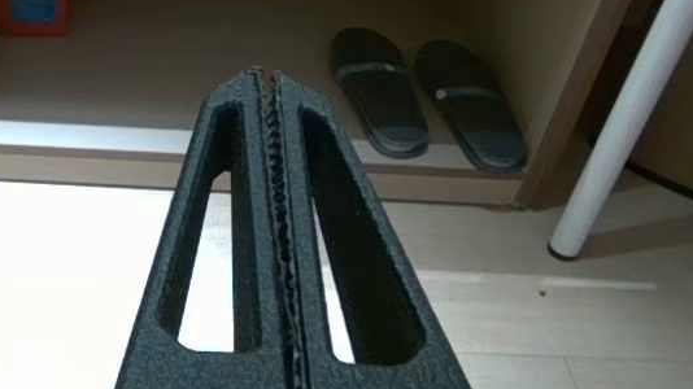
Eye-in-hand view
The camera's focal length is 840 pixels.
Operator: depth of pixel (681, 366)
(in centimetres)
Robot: about 107.6 centimeters
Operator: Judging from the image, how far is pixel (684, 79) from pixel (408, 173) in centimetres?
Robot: about 38.8 centimeters
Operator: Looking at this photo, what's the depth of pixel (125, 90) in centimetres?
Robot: about 117.8 centimeters
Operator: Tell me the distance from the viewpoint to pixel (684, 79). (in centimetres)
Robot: about 122.2 centimeters
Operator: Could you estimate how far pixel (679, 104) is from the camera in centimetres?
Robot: about 124.6 centimeters
